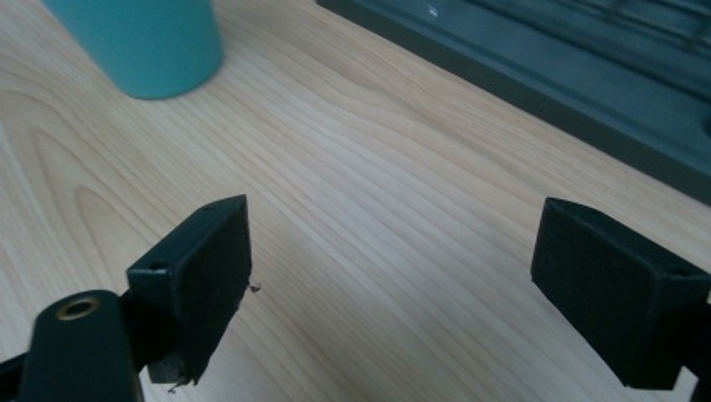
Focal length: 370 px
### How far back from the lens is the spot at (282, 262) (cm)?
The estimated depth of the spot at (282, 262) from the camera is 13.6 centimeters.

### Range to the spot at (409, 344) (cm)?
The camera sees the spot at (409, 344) at a depth of 12.0 centimeters.

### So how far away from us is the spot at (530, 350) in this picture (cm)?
The range from the camera to the spot at (530, 350) is 11.8 centimeters.

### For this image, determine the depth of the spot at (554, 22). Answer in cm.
In camera coordinates, the spot at (554, 22) has a depth of 17.0 centimeters.

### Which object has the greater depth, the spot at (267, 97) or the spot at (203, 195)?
Between the spot at (267, 97) and the spot at (203, 195), the object deeper in the scene is the spot at (267, 97).

